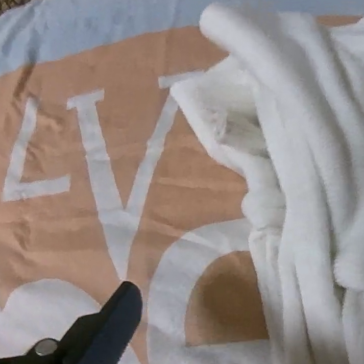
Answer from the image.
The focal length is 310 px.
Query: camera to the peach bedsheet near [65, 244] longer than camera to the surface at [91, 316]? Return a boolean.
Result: True
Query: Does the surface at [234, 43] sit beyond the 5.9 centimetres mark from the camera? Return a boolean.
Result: True
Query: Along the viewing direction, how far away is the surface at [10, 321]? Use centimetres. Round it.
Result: 15 centimetres.
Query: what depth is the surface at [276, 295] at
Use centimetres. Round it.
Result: 12 centimetres.
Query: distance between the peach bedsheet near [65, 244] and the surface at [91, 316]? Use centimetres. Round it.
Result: 9 centimetres.
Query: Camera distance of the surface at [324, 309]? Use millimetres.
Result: 93 millimetres.
